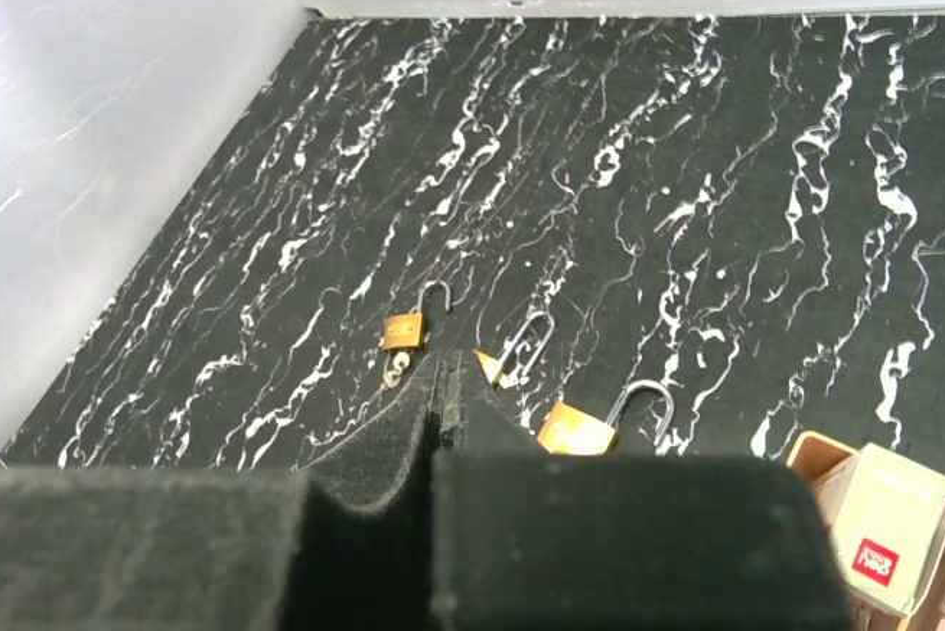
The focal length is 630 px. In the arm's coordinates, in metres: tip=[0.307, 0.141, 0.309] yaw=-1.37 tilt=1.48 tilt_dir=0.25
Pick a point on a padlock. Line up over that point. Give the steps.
Padlock: pixel (576, 435)
Going straight down, the gripper lands at: (682, 568)
Gap right in the picture ≈ -0.052 m
Gap up in the picture ≈ 0.086 m
Picture right, in the arm's axes = (cos(yaw), sin(yaw)) = (cos(-1.37), sin(-1.37)) = (0.199, -0.980)
Picture up, in the arm's axes = (-sin(yaw), cos(yaw)) = (0.980, 0.199)
Move = gap right · picture right + gap up · picture up = -0.052 · (0.199, -0.980) + 0.086 · (0.980, 0.199) = (0.074, 0.068) m
New position = tip + move = (0.307, 0.141) + (0.074, 0.068) = (0.381, 0.209) m
Distance to move = √(0.074² + 0.068²) = 0.100 m
Lined up before moving (within 0.02 m)? 0.100 ≥ 0.02, so no
